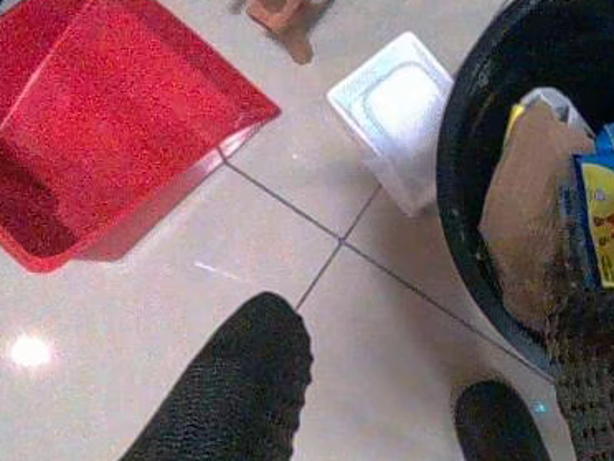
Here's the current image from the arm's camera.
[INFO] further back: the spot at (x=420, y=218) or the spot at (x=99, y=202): spot at (x=99, y=202)
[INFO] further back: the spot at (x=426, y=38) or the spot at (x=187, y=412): spot at (x=426, y=38)
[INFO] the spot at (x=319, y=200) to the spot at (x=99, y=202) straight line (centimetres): 23
